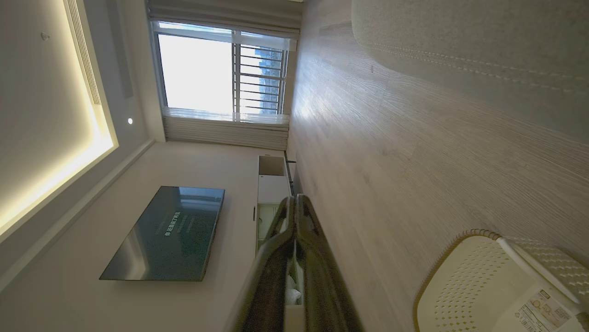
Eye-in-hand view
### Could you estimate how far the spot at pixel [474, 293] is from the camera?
~44.3 cm.

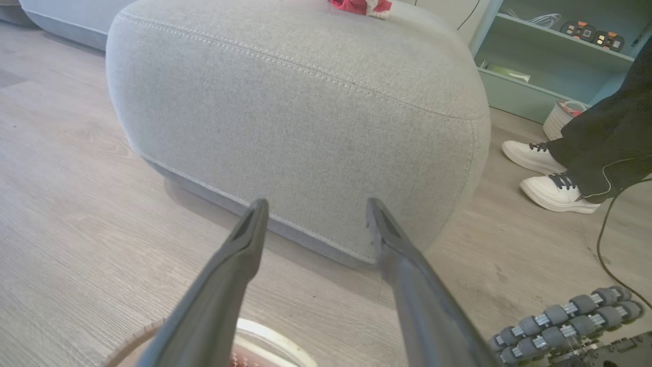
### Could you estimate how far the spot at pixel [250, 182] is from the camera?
~35.0 cm.

